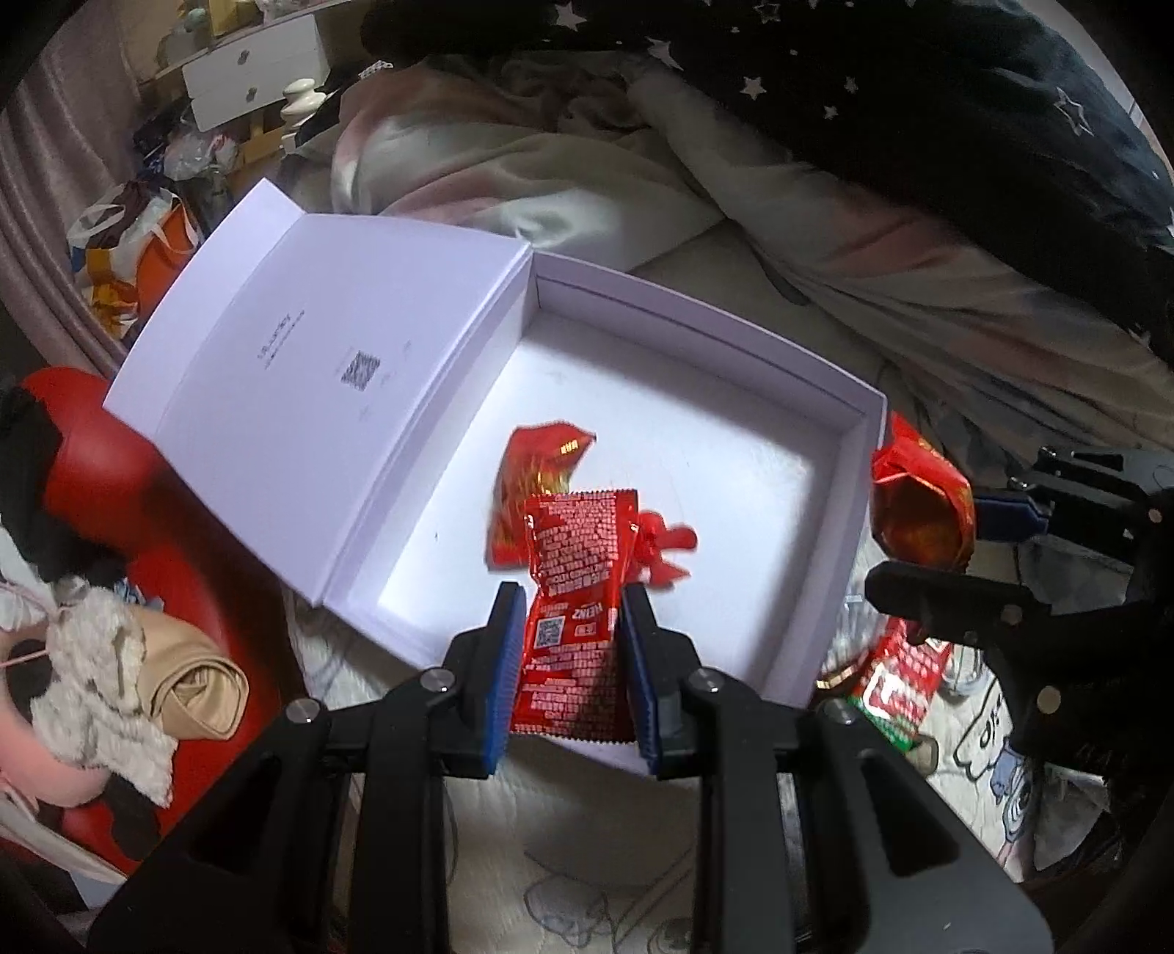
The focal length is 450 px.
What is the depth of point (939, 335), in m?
0.220
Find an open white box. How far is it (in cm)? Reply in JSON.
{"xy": [830, 382], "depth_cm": 22.2}
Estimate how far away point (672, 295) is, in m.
0.227
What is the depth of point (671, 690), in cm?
7.8
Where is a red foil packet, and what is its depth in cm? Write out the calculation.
Position in the image: (536, 463)
Endpoints: (486, 563), (562, 421)
Size in pixels = √((562 - 486)² + (563 - 421)²) = 161 px
Real size ≈ 8.7 cm
Depth = focal length · real size / size in pixels = 450 · 8.7 / 161 = 24.3 cm
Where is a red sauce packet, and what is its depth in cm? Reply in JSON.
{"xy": [573, 580], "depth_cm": 12.1}
